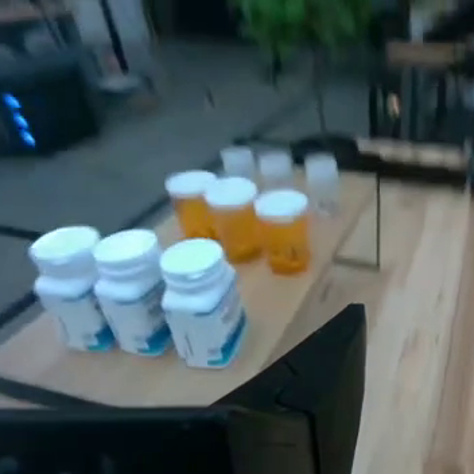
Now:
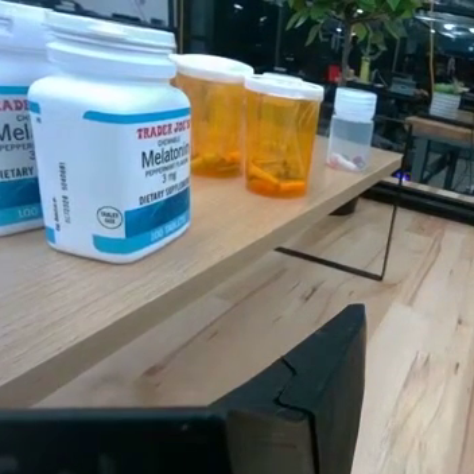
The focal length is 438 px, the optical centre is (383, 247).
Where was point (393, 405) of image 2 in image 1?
[393, 376]
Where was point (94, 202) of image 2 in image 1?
[205, 347]
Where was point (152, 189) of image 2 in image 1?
[229, 329]
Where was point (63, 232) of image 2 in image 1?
[191, 359]
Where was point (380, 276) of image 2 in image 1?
[376, 266]
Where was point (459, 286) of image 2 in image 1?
[440, 260]
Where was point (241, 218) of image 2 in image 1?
[273, 305]
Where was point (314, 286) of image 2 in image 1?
[326, 286]
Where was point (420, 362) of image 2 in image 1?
[411, 338]
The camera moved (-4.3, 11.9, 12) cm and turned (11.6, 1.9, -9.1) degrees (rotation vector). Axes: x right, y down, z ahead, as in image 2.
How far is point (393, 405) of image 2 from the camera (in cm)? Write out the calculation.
Match in image 1: (393, 376)
Lens distortion: small
Without the rotation = (393, 376) rotated by (-11.6, -1.9, 9.1) degrees = (349, 478)
Disparity in y = 478 - 405 = 73 px
Pixels from centre = 478 - 247 = 231 px
Depth = (focal length · move down - pixels from centre · move ahead) / disparity = (438 · 11.9 - 231 · 12) / 73 = (5212.2 - 2772) / 73 = 2440.2 / 73 = 33.4 cm
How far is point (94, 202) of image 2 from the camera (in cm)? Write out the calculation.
Match in image 1: (205, 347)
Lens distortion: small
Without the rotation = (205, 347) rotated by (-11.6, -1.9, 9.1) degrees = (154, 414)
Disparity in y = 414 - 202 = 212 px
Pixels from centre = 414 - 247 = 167 px
Depth = (focal length · move down - pixels from centre · move ahead) / disparity = (438 · 11.9 - 167 · 12) / 212 = (5212.2 - 2004) / 212 = 3208.2 / 212 = 15.1 cm
